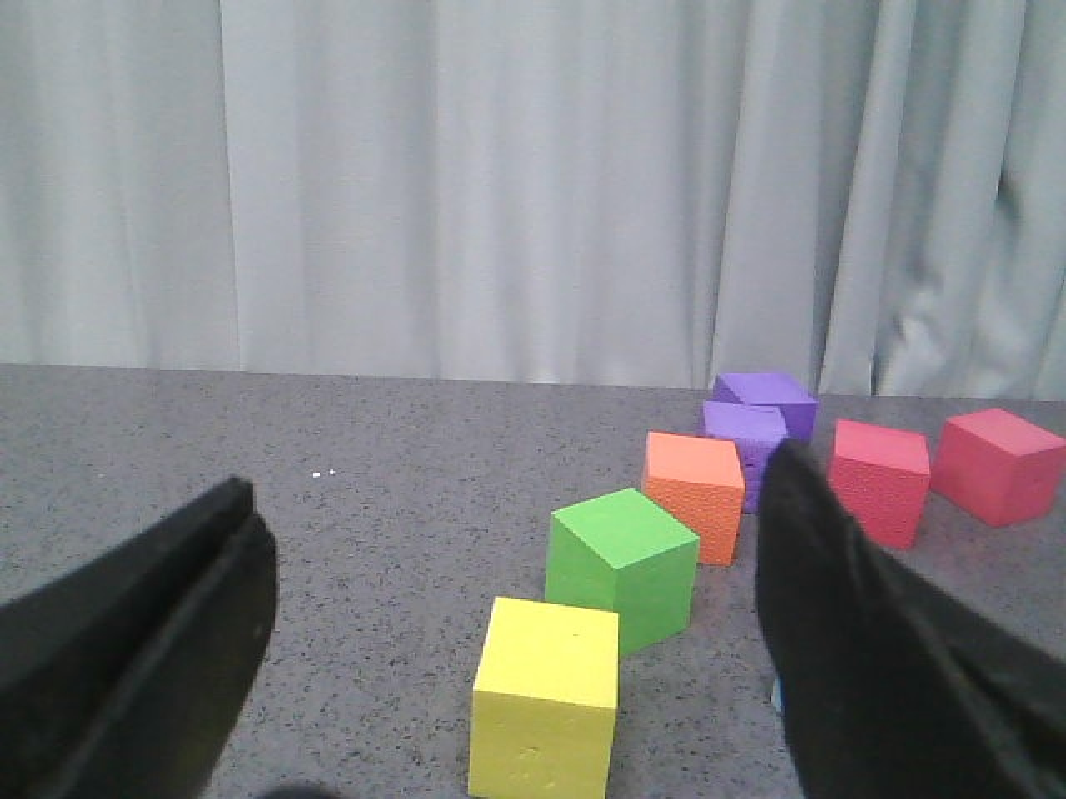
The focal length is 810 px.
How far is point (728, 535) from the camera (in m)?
0.526
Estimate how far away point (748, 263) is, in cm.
73.8
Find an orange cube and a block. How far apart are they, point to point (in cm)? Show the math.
Orange cube: at (693, 478), depth ≈ 51.6 cm
Block: at (545, 683), depth ≈ 34.7 cm
Difference in the image plane ≈ 11.4 cm
Depth difference = 51.6 − 34.7 = 16.9 cm
Straight-line distance = √(difference in the image plane² + depth difference²) = √(11.4² + 16.9²) = 20.4 cm
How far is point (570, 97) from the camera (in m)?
0.692
